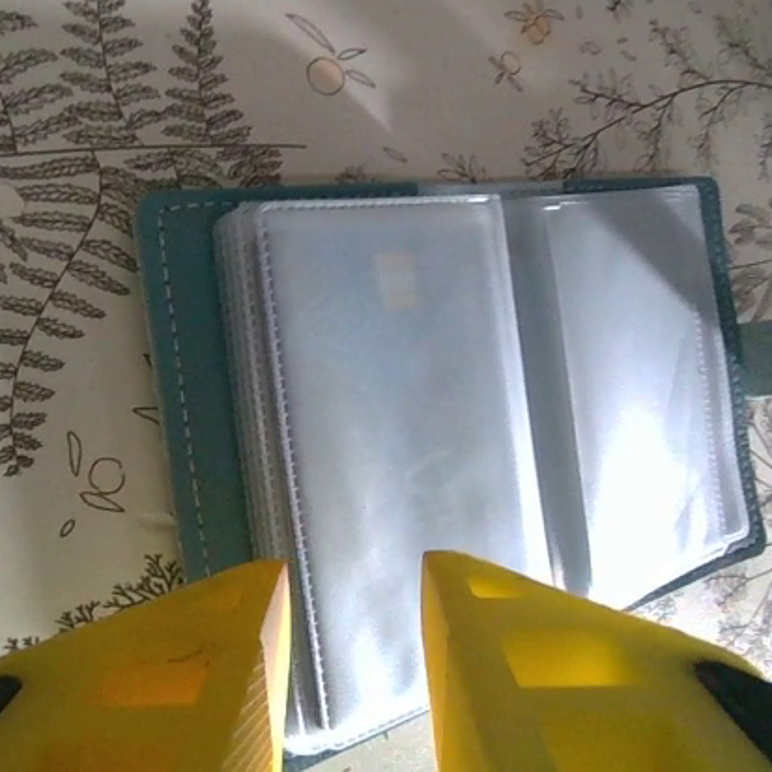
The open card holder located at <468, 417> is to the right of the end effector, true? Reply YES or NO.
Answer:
YES.
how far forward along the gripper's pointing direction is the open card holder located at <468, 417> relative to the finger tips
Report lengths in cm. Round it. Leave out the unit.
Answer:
5
